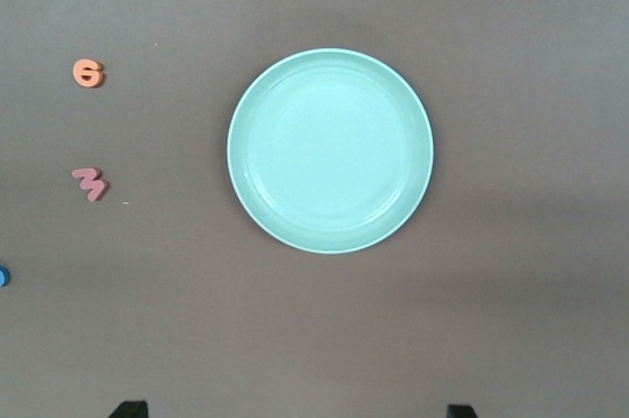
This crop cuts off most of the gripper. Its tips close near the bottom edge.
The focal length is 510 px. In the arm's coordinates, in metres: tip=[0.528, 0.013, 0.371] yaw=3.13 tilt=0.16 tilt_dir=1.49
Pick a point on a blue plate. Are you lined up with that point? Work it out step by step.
Blue plate: at (330, 144)
Spot straight below the gripper: (325, 193)
Gap right in the image ≈ 0.005 m
Gap up in the image ≈ 0.050 m
Image right, in the arm's axes = (cos(yaw), sin(yaw)) = (cos(3.13), sin(3.13)) = (-1.000, 0.012)
Image up, in the arm's axes = (-sin(yaw), cos(yaw)) = (-0.012, -1.000)
Move = gap right * image right + gap up * image up = 0.005 * (-1.000, 0.012) + 0.050 * (-0.012, -1.000) = (-0.006, -0.050) m
Target = tip + move = (0.528, 0.013) + (-0.006, -0.050) = (0.522, -0.037) m
Length of the move = sqrt((-0.006)^2 + (-0.050)^2) = 0.050 m
Lined up (within 0.02 m)? 0.050 >= 0.02, so no
